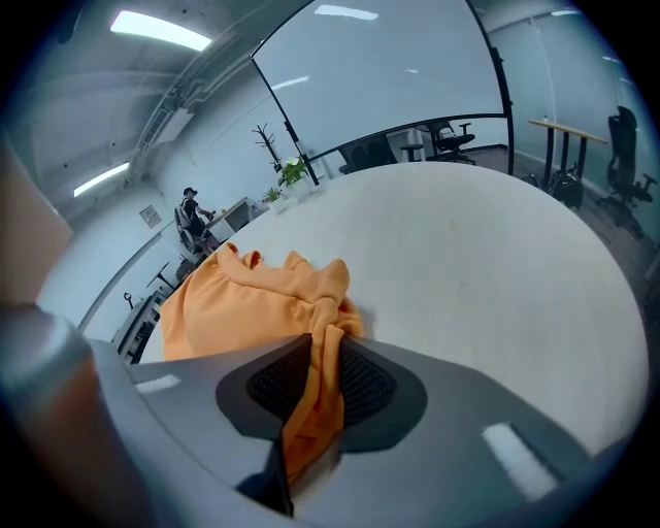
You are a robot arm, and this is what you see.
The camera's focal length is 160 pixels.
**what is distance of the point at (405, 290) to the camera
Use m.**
The camera is 0.133 m from the point at (405, 290).

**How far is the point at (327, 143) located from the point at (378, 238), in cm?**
95.5 cm or so.

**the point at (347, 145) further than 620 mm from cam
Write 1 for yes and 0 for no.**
1

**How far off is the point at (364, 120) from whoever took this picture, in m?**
I'd say 0.658 m.

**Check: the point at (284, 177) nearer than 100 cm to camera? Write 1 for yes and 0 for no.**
1

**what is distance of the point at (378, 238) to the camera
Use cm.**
Depth: 20.3 cm.

